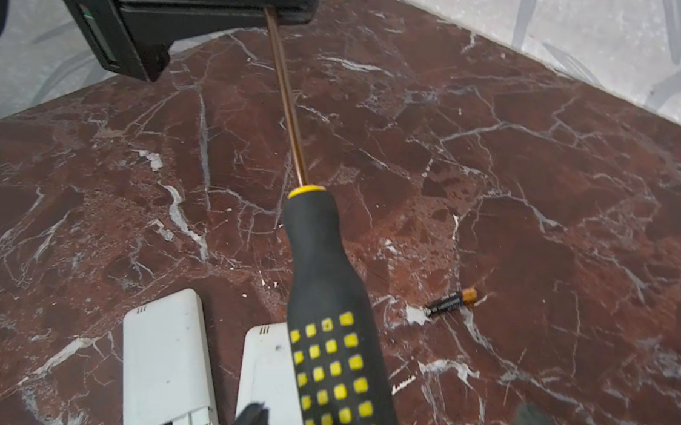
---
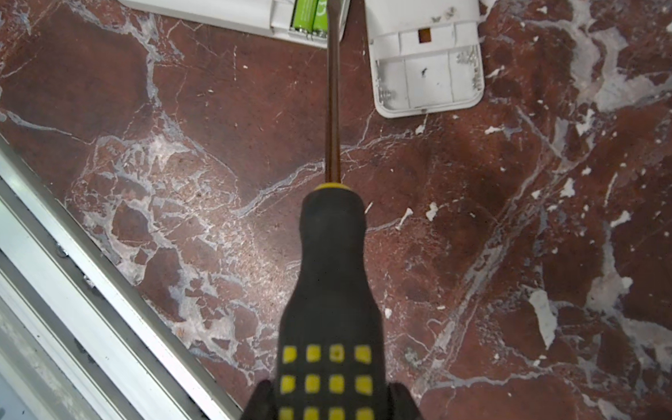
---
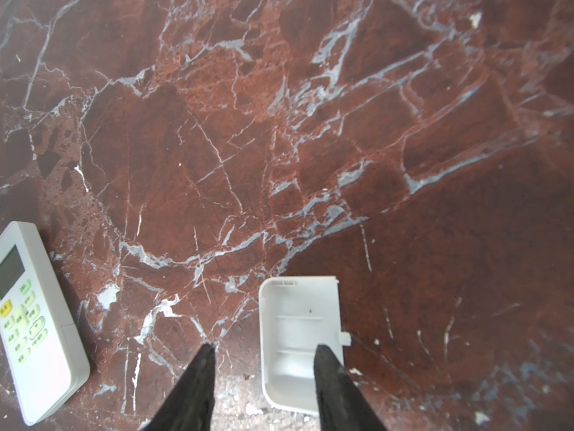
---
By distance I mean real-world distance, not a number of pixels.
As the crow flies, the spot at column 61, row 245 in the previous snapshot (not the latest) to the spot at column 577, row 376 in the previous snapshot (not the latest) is 29.3 cm.
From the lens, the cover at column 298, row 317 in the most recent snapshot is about 11.8 cm away.
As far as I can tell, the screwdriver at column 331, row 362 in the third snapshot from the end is 10.5 cm from the camera.
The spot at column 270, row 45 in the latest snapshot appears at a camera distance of 14.6 cm.
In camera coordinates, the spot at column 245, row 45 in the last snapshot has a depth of 15.1 cm.
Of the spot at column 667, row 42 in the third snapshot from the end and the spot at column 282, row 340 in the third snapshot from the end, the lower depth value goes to the spot at column 282, row 340 in the third snapshot from the end.
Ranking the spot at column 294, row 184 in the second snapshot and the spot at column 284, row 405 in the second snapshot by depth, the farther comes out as the spot at column 294, row 184 in the second snapshot.
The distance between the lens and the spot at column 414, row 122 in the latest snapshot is 12.2 cm.
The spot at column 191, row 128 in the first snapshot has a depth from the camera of 51.7 cm.
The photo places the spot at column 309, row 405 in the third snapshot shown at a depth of 11.0 cm.
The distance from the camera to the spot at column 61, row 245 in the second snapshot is 23.1 cm.
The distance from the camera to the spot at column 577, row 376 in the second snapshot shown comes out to 20.7 cm.
